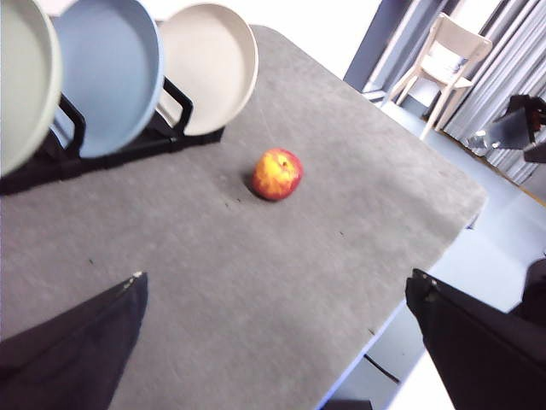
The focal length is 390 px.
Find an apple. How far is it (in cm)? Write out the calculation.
Position in the image: (279, 170)
Opposite edges: (265, 198), (288, 151)
Size in pixels = √((288 − 265)² + (198 − 151)²) = 52 px
Physical size ≈ 7.7 cm
Depth = focal length × physical size / size in pixels = 390 × 7.7 / 52 = 57.8 cm
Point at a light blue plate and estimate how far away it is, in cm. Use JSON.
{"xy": [108, 38], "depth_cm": 48.3}
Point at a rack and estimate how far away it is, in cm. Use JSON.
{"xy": [54, 162], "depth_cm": 44.8}
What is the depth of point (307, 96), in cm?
89.7
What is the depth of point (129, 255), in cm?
42.0
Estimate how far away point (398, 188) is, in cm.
76.3
